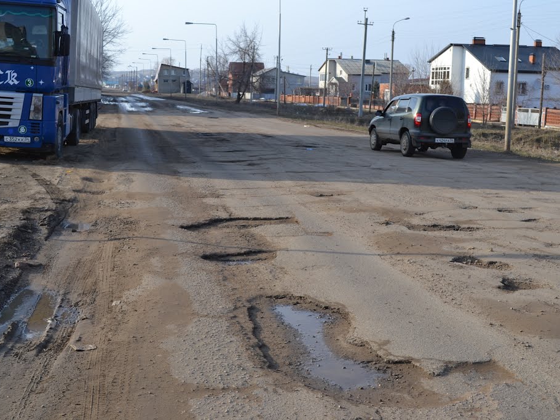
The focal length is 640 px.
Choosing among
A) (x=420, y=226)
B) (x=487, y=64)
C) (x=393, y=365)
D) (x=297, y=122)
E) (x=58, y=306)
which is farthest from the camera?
(x=487, y=64)

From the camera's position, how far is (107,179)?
1269 centimetres

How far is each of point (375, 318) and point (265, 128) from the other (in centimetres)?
2469

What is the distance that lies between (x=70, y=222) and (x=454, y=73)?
7430cm

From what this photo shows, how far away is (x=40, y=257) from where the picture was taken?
23.3 ft

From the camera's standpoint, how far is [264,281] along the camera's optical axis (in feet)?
20.9

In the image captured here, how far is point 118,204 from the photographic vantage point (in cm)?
1011

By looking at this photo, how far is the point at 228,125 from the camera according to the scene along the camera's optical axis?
31391 mm

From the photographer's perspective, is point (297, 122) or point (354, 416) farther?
point (297, 122)

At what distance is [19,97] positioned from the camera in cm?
1380

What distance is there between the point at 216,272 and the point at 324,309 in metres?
1.47

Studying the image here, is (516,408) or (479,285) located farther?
(479,285)

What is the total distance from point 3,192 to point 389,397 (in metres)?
8.51

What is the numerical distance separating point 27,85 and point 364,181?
754cm

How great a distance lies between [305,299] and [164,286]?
1.36 meters

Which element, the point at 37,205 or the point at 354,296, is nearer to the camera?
the point at 354,296

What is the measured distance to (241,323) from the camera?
206 inches

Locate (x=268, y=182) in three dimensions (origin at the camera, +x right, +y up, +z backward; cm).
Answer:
(-22, 53, -1263)

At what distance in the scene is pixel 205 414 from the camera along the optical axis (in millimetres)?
3718

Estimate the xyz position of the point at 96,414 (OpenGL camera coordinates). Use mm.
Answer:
(-1062, -1183, -3707)

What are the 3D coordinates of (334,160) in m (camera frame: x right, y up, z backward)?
(1.42, 1.29, -16.89)

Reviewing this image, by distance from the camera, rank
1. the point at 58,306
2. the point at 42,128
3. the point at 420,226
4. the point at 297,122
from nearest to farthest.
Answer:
the point at 58,306 → the point at 420,226 → the point at 42,128 → the point at 297,122

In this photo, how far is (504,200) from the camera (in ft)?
36.8
